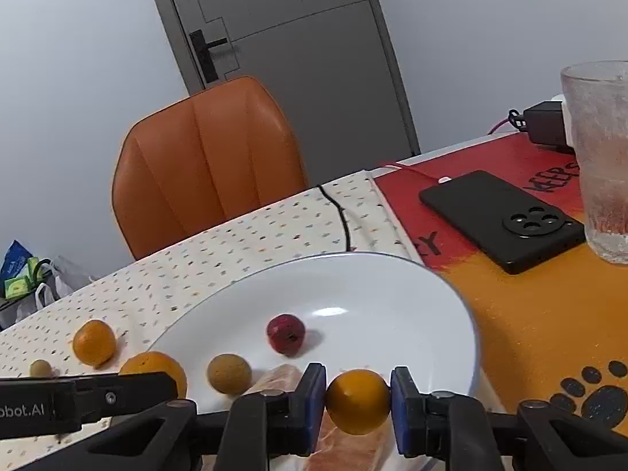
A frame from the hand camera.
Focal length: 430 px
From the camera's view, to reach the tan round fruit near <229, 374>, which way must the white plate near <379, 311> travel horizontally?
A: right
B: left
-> B
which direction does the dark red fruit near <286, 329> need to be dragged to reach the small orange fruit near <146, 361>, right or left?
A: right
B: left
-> B
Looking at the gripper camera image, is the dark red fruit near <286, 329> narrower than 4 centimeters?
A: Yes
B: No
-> A
